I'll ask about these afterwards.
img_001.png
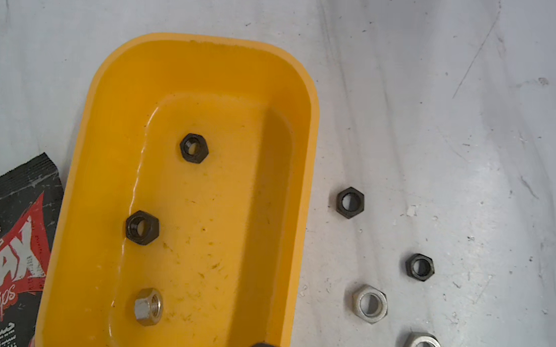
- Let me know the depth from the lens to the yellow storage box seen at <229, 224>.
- Roughly 268 mm.
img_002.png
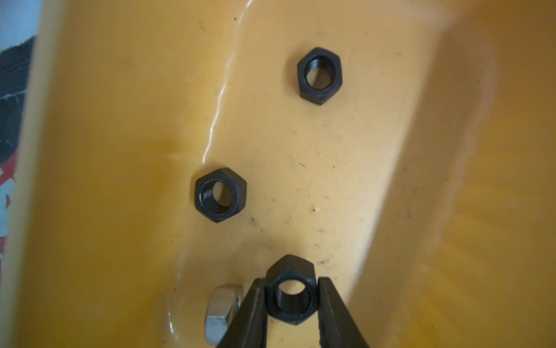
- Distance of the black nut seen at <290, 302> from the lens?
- Roughly 89 mm.
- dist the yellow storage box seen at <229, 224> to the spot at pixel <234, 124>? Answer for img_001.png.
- Roughly 79 mm.
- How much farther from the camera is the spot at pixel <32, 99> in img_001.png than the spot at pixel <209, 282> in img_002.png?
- 181 mm.
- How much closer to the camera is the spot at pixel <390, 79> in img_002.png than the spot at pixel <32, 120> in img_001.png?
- 189 mm.
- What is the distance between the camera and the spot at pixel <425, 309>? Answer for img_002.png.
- Roughly 109 mm.
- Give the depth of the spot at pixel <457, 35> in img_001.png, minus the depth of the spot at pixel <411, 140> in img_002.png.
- 199 mm.
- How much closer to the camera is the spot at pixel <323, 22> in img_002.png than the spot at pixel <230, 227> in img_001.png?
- 168 mm.
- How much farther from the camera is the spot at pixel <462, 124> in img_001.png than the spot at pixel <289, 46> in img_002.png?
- 188 mm.
